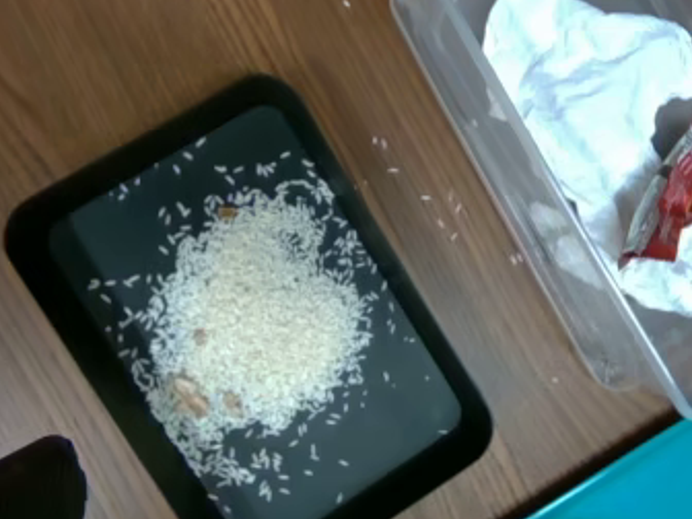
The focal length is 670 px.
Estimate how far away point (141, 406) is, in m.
0.41
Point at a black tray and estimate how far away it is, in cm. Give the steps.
Position in the image: (85, 233)
Edges: (115, 422), (388, 245)
Size in the image = sqrt((388 - 115)^2 + (422 - 245)^2) = 325 px
Actual size ≈ 20.1 cm
Depth = focal length * actual size / size in the image = 670 * 20.1 / 325 = 41.4 cm
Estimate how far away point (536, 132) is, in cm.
43.1
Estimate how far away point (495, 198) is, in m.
0.46
